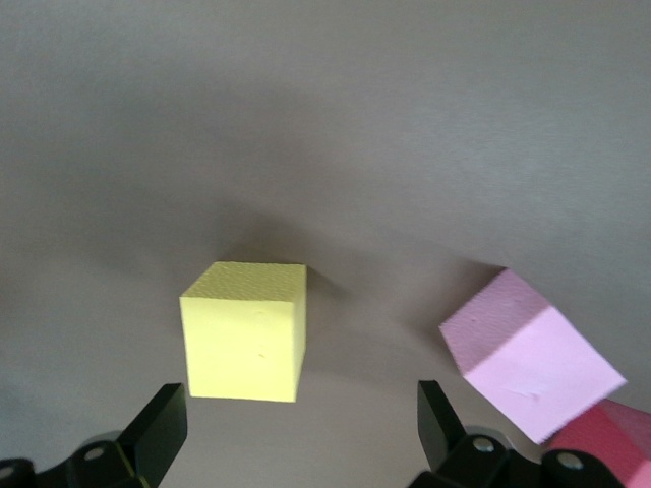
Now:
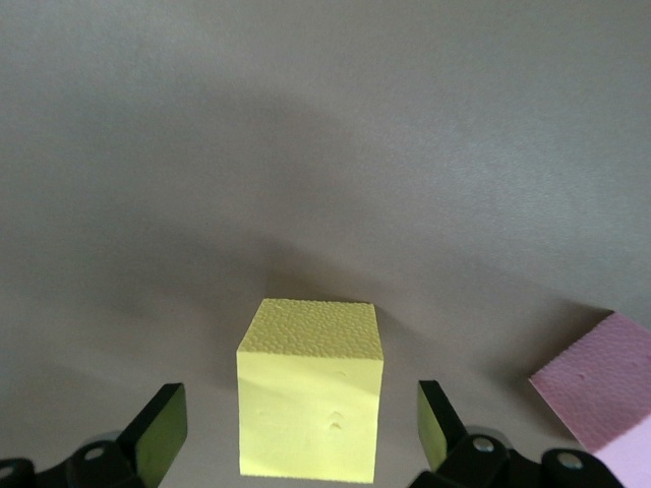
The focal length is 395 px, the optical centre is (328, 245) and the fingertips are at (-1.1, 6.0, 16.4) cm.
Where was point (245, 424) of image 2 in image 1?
[191, 355]
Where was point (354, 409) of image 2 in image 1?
[273, 341]
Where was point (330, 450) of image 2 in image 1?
[258, 376]
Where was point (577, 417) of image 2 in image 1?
[463, 351]
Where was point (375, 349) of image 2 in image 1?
[291, 295]
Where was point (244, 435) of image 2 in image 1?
[191, 364]
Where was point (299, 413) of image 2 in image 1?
[231, 346]
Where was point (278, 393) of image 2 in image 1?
[213, 330]
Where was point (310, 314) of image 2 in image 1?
[249, 272]
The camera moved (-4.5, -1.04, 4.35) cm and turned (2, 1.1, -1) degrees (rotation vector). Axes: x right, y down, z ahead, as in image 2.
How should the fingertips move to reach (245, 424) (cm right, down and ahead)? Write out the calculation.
Same point in image 1: (191, 355)
Lens distortion: small
Corrected for the turn = (191, 355) rotated by (-2, -1.1, 1) degrees = (179, 368)
Disparity in x = 179 - 245 = -66 px
Pixels from centre = 179 - 328 = -149 px
Depth = (focal length * move right - pixels from centre * move ahead) / disparity = (395 * (-4.5) - (-149) * 4.35) / (-66) = (-1777.5 - (-648.15)) / (-66) = -1129.35 / (-66) = 17.1 cm
Right of the camera = (x - centre x) * depth / focal length = (245 - 328) * 17.1 / 395 = -3.6 cm
Down from the camera = (y - centre y) * depth / focal length = (424 - 245) * 17.1 / 395 = 7.7 cm
Offset = (right, down, depth) - fingertips = (-3.6, 7.7, 17.1) - (-1.1, 6.0, 16.4) = (-2.5, 1.7, 0.7) cm
If I closed now, would that point be between the fingertips? no
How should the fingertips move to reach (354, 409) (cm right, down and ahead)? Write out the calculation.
Same point in image 1: (273, 341)
Lens distortion: small
Corrected for the turn = (273, 341) rotated by (-2, -1.1, 1) degrees = (263, 355)
Disparity in x = 263 - 354 = -91 px
Pixels from centre = 263 - 328 = -65 px
Depth = (focal length * move right - pixels from centre * move ahead) / disparity = (395 * (-4.5) - (-65) * 4.35) / (-91) = (-1777.5 - (-282.75)) / (-91) = -1494.75 / (-91) = 16.4 cm
Right of the camera = (x - centre x) * depth / focal length = (354 - 328) * 16.4 / 395 = 1.1 cm
Down from the camera = (y - centre y) * depth / focal length = (409 - 245) * 16.4 / 395 = 6.8 cm
Offset = (right, down, depth) - fingertips = (1.1, 6.8, 16.4) - (-1.1, 6.0, 16.4) = (2.2, 0.8, 0.0) cm
If I closed now, would that point be between the fingertips? maybe
